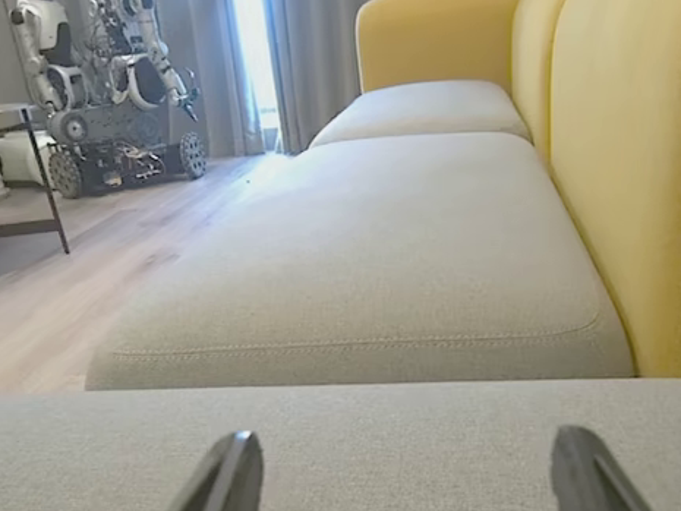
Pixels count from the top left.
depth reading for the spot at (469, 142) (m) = 1.52
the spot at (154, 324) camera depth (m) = 0.77
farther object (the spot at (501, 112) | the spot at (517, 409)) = spot at (501, 112)
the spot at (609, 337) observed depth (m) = 0.69
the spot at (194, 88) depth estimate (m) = 3.83
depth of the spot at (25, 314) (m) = 1.95
